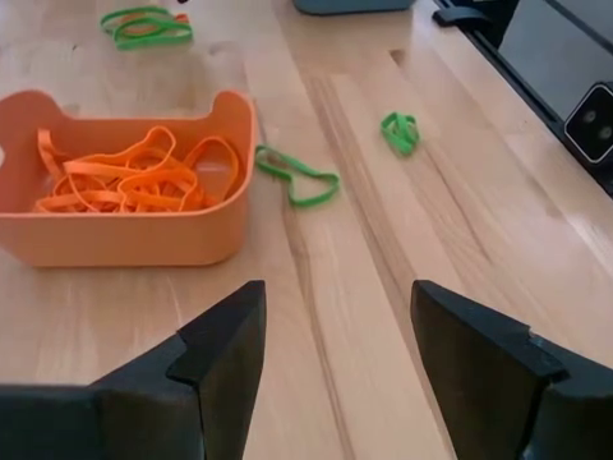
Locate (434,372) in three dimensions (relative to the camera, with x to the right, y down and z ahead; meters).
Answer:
(0.029, 0.032, 0.092)

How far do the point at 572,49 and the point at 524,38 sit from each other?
0.23 metres

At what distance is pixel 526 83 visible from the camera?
37.7cm

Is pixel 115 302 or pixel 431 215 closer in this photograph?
pixel 115 302

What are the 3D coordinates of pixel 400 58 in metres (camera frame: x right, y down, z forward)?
(0.089, -0.164, 0.395)

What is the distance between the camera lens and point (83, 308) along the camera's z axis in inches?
8.83

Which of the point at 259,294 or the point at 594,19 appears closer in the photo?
the point at 259,294

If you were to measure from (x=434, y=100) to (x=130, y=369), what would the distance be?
351 millimetres

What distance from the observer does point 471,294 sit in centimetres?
24.0

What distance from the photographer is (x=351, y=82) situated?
0.37 meters

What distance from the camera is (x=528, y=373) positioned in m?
0.06

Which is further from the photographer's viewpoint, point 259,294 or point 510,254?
point 510,254

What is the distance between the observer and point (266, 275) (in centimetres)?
24.3

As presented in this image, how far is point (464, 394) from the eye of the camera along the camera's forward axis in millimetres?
79

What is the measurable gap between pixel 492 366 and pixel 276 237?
197 mm

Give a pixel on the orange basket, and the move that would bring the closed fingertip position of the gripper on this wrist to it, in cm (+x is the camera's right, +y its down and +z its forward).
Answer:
[95, 192], offset (-13.3, -4.2, 13.1)

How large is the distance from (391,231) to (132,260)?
15.7 cm

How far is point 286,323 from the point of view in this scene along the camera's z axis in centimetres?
22.4
